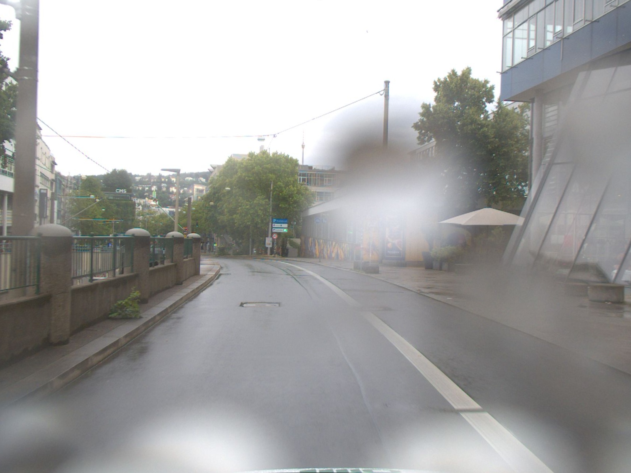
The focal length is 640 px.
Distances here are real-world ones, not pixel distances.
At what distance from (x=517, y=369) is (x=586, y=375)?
2.34 feet

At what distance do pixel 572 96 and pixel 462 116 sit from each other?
13.5m

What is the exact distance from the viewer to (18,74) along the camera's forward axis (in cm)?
782

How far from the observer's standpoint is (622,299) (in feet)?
50.8

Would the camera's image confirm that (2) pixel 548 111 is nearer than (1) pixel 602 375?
No

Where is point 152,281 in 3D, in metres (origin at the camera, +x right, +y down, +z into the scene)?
(-3.51, 0.92, 13.77)

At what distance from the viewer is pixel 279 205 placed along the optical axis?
261 feet

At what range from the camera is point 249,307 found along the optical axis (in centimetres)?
1348

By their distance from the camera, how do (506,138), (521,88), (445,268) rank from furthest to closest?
(506,138) > (445,268) > (521,88)

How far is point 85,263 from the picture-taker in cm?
925

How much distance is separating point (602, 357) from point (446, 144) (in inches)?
1266

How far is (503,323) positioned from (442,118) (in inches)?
1132

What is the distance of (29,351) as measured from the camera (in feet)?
23.0

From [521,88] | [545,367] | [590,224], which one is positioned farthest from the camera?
[521,88]

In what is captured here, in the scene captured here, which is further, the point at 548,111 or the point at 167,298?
the point at 548,111

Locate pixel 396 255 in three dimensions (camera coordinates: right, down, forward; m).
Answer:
(4.97, 1.12, 39.17)

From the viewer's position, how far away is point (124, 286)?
11217 mm

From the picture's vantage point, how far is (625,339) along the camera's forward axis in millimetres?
9341

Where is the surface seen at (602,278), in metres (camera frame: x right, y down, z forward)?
(8.64, 1.21, 19.13)

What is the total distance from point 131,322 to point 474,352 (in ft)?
17.5

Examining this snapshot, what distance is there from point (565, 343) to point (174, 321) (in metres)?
6.55

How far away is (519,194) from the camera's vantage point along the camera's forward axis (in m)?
38.5

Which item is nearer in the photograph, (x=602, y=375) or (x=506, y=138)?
(x=602, y=375)
